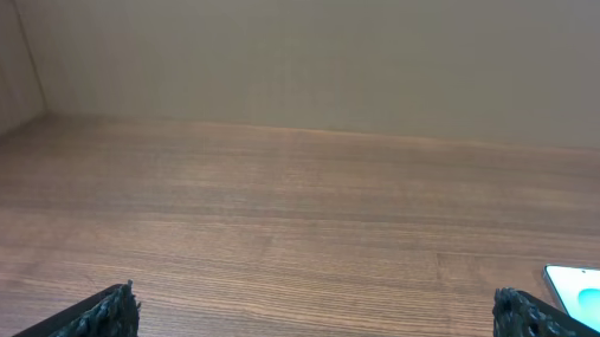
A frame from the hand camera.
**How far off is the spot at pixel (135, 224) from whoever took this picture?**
41.8 cm

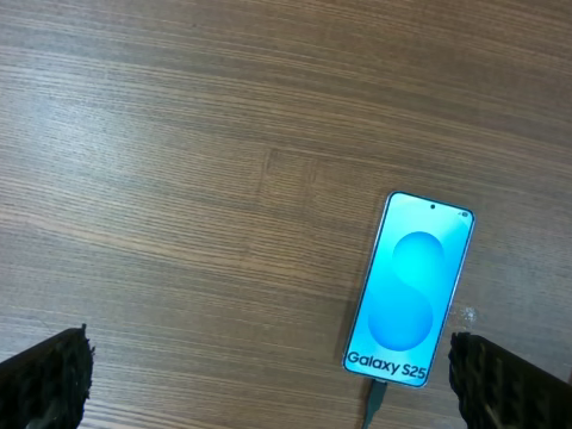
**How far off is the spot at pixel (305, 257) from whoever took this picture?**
30.2 cm

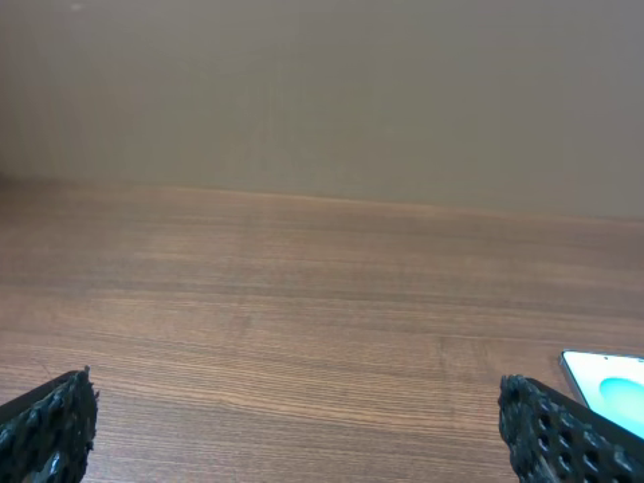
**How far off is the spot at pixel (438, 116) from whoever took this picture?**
57.1 cm

